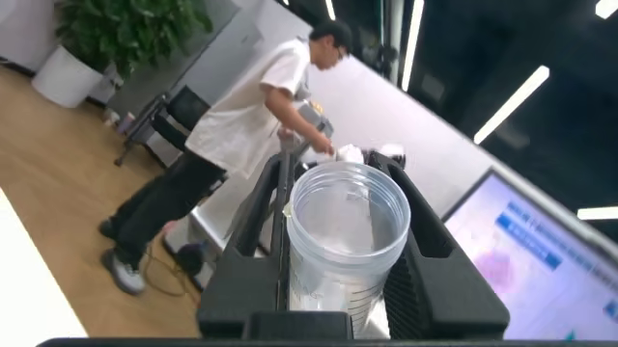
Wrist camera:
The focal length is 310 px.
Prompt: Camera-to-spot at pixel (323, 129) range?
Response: 2.08 meters.

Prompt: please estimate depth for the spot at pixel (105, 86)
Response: 3.06 meters.

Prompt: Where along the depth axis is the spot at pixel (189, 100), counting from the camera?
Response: 2.88 meters.

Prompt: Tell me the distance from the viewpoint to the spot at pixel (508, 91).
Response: 4.04 meters.

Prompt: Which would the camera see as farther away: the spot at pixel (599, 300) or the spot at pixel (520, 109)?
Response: The spot at pixel (520, 109).

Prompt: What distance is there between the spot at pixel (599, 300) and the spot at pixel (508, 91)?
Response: 2.72 meters.

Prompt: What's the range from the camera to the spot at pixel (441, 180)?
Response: 2.90 meters.

